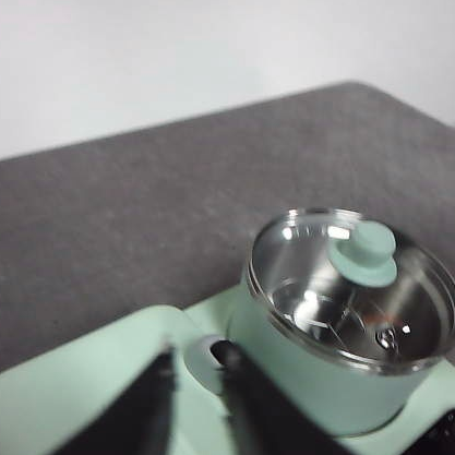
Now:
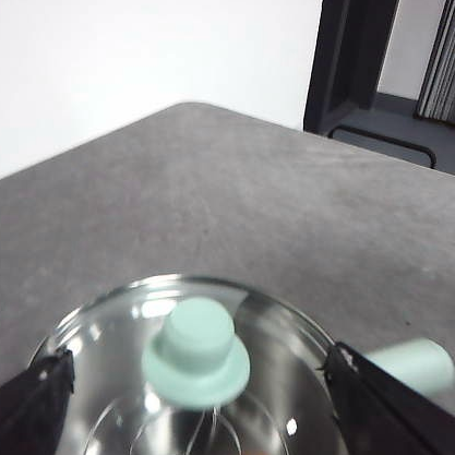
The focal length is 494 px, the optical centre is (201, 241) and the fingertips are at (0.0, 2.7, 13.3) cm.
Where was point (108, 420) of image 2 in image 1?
[282, 289]
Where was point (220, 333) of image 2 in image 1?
[388, 245]
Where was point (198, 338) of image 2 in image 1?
[372, 244]
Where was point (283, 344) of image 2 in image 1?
[412, 275]
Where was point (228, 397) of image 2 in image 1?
[378, 285]
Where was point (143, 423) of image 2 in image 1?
[300, 301]
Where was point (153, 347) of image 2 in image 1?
[336, 246]
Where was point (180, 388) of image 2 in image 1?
[351, 270]
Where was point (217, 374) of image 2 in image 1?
[376, 270]
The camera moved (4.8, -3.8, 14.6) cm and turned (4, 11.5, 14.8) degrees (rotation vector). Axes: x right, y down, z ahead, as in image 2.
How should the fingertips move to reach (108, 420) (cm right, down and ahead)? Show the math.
Match in image 1: (282, 289)
Lens distortion: small
With the camera's turn undone = (282, 289) rotated by (-4, -11.5, -14.8) degrees = (197, 313)
Disparity in y = 313 - 420 = -107 px
Pixels from centre = 313 - 241 = 72 px
Depth = (focal length * move down - pixels from centre * move ahead) / disparity = (494 * (-3.8) - 72 * 14.6) / (-107) = (-1877.2 - 1051.2) / (-107) = -2928.4 / (-107) = 27.4 cm
Right of the camera = (x - centre x) * depth / focal length = (108 - 201) * 27.4 / 494 = -5.2 cm
Down from the camera = (y - centre y) * depth / focal length = (420 - 241) * 27.4 / 494 = 9.9 cm
From the fingertips = (right, down, depth) - fingertips = (-5.2, 9.9, 27.4) - (0.0, 2.7, 13.3) = (-5.2, 7.2, 14.1) cm
Between the fingers? no
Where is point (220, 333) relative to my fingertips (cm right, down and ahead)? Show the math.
Match in image 1: (388, 245)
Lens distortion: small
With the camera's turn undone = (388, 245) rotated by (-4, -11.5, -14.8) degrees = (282, 245)
Disparity in y = 245 - 333 = -88 px
Pixels from centre = 245 - 241 = 4 px
Depth = (focal length * move down - pixels from centre * move ahead) / disparity = (494 * (-3.8) - 4 * 14.6) / (-88) = (-1877.2 - 58.4) / (-88) = -1935.6 / (-88) = 22.0 cm
Right of the camera = (x - centre x) * depth / focal length = (220 - 201) * 22.0 / 494 = 0.8 cm
Down from the camera = (y - centre y) * depth / focal length = (333 - 241) * 22.0 / 494 = 4.1 cm
From the fingertips = (right, down, depth) - fingertips = (0.8, 4.1, 22.0) - (0.0, 2.7, 13.3) = (0.8, 1.4, 8.7) cm
Between the fingers? no
